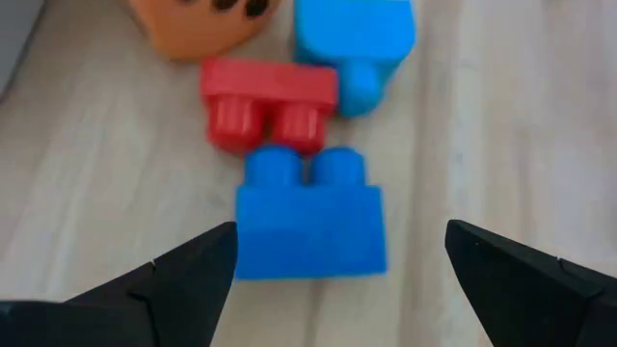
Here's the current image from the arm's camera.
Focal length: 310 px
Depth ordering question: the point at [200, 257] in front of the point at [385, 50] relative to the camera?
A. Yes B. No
A
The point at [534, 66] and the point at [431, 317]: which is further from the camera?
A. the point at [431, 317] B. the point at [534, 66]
B
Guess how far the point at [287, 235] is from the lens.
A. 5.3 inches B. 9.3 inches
A
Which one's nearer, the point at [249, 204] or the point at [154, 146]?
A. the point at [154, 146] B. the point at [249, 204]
B
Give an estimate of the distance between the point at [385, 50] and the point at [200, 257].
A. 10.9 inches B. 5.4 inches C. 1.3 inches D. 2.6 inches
B
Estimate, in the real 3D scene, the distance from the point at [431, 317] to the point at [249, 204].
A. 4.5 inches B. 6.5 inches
A
